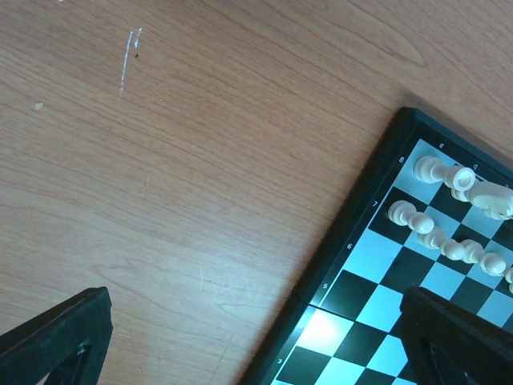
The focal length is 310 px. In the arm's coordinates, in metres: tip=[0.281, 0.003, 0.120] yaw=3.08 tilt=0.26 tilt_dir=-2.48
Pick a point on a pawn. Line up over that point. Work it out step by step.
Pawn: at (403, 212)
Where the gripper would land: (222, 204)
Offset right in the image ≈ 0.110 m
Offset up in the image ≈ -0.004 m
Image right, in the arm's axes = (cos(yaw), sin(yaw)) = (cos(3.08), sin(3.08)) = (-0.998, 0.062)
Image up, in the arm's axes = (-sin(yaw), cos(yaw)) = (-0.062, -0.998)
Move = offset right × image right + offset up × image up = 0.110 × (-0.998, 0.062) + (-0.004) × (-0.062, -0.998) = (-0.110, 0.011) m
Goal = tip + move = (0.281, 0.003) + (-0.110, 0.011) = (0.171, 0.014) m
Distance to move = √((-0.110)² + 0.011²) = 0.111 m
Lined up before the move (within 0.02 m)? 0.111 ≥ 0.02, so no
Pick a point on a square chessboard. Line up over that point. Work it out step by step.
Square chessboard: at (333, 334)
Where the gripper would land: (222, 204)
Offset right in the image ≈ 0.076 m
Offset up in the image ≈ -0.097 m
Image right, in the arm's axes = (cos(yaw), sin(yaw)) = (cos(3.08), sin(3.08)) = (-0.998, 0.062)
Image up, in the arm's axes = (-sin(yaw), cos(yaw)) = (-0.062, -0.998)
Move = offset right × image right + offset up × image up = 0.076 × (-0.998, 0.062) + (-0.097) × (-0.062, -0.998) = (-0.070, 0.102) m
Goal = tip + move = (0.281, 0.003) + (-0.070, 0.102) = (0.211, 0.105) m
Distance to move = √((-0.070)² + 0.102²) = 0.124 m
Lined up before the move (within 0.02 m)? 0.124 ≥ 0.02, so no
